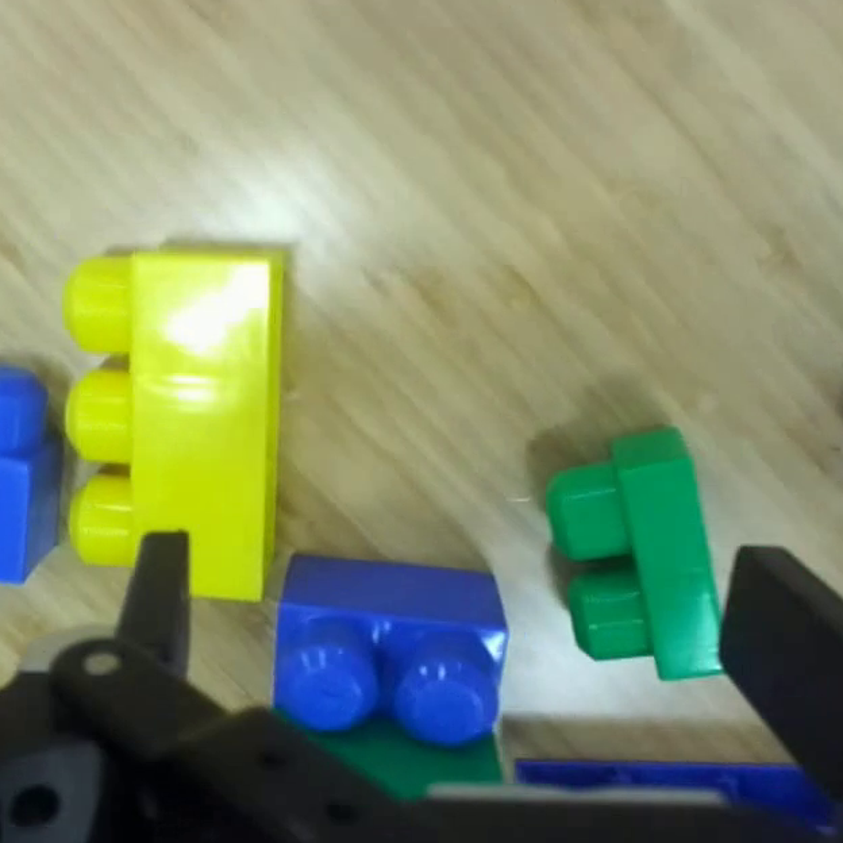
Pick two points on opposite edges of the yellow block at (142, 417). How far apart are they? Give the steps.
Real size ≈ 5.9 cm
Edges: (66, 413), (278, 425)
Apparent size = √((278 − 66)² + (425 − 413)²) = 212 px
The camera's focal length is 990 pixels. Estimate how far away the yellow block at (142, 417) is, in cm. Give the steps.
Depth = focal length × real size / apparent size = 990 × 5.9 / 212 = 27.6 cm
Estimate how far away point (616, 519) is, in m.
0.264
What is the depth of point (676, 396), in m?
0.279
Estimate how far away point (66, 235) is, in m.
0.285
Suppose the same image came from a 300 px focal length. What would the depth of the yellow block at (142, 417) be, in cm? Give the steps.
Depth = focal length × real size / apparent size = 300 × 5.9 / 212 = 8.3 cm
